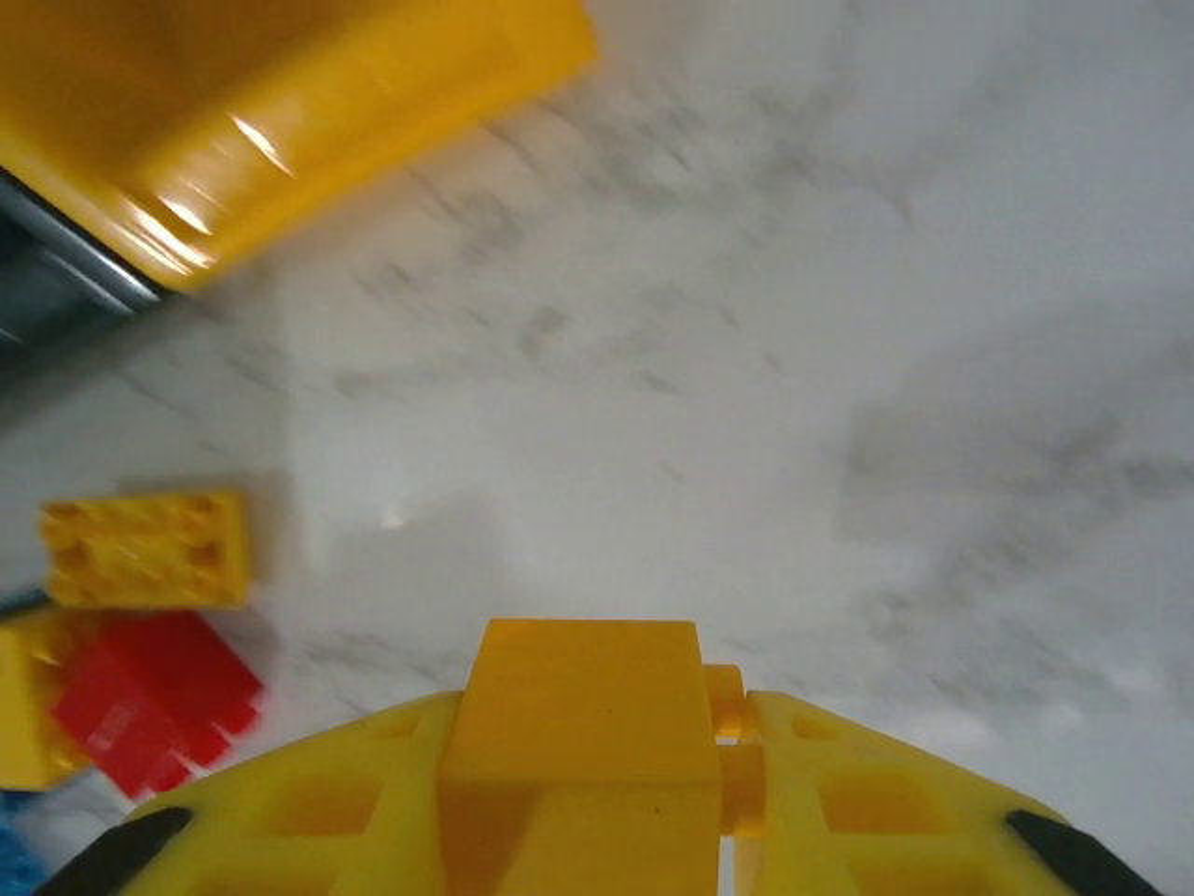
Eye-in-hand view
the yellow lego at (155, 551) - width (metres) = 0.03
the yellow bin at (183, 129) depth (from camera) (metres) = 0.16
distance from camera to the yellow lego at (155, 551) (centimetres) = 20
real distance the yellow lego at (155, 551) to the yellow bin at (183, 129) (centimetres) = 11
